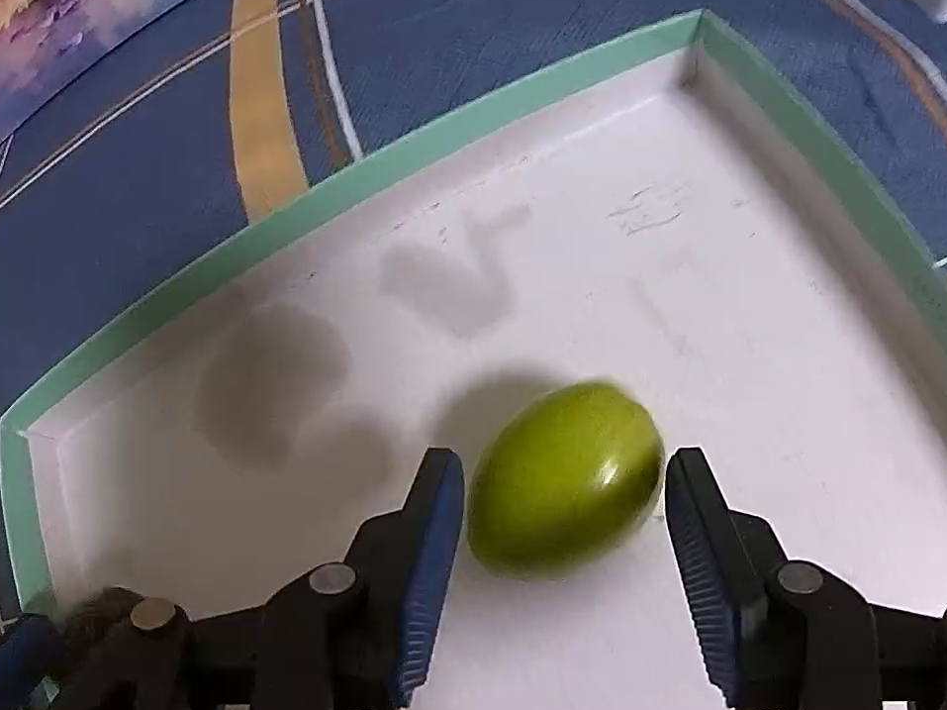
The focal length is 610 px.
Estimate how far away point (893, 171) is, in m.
0.172
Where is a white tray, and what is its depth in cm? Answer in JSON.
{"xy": [647, 216], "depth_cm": 17.7}
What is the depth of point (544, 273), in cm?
17.4
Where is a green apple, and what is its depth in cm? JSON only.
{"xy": [570, 475], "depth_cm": 11.5}
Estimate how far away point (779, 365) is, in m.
0.156
